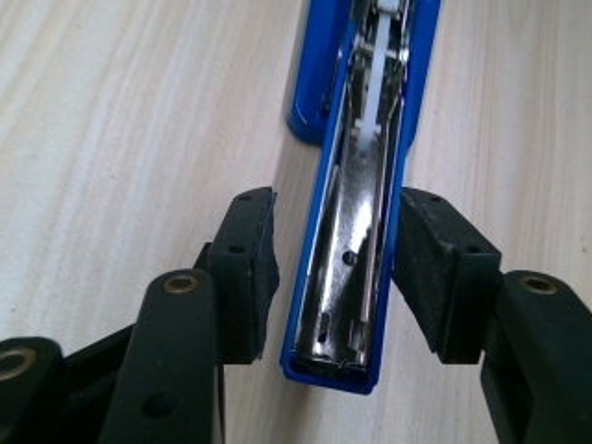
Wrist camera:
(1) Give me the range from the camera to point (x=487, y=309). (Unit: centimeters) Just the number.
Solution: 7.4
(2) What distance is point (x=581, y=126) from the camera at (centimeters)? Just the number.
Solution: 17.6
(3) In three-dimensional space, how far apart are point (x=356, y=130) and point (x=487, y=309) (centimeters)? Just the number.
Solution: 6.6
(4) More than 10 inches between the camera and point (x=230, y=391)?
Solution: No.
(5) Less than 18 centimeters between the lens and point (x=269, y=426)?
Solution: Yes.
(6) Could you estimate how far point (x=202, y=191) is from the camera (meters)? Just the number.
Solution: 0.143
